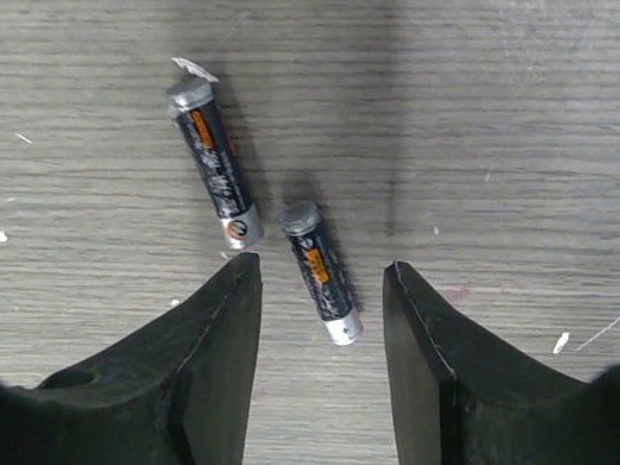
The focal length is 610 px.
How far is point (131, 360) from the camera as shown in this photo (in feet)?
0.276

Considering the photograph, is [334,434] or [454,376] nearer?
[454,376]

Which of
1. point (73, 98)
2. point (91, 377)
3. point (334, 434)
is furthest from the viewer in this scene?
point (334, 434)

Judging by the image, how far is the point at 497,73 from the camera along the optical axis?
13.0 cm

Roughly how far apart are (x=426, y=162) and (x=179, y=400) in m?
0.091

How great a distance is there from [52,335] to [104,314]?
20mm

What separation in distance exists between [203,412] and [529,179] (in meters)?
0.097

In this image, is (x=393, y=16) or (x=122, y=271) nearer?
(x=393, y=16)

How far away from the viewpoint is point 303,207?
15.0 centimetres

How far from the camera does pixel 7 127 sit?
14.8cm

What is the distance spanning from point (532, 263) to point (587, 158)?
0.105 feet

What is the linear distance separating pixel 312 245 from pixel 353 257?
0.015 metres

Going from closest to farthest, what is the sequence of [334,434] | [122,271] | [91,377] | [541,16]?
1. [91,377]
2. [541,16]
3. [122,271]
4. [334,434]

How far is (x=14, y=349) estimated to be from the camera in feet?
0.631

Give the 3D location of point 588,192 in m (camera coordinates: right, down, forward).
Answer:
(0.068, -0.010, 0.144)

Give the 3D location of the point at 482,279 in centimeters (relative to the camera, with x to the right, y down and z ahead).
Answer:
(4.7, 1.3, 16.2)

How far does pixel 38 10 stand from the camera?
13.1cm

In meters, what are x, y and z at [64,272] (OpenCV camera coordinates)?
(-0.069, 0.011, 0.173)

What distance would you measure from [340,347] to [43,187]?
0.303ft

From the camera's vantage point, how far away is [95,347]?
0.618ft

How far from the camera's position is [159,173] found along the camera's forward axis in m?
0.152

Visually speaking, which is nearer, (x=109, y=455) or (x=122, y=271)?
(x=109, y=455)

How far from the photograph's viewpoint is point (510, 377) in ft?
0.248
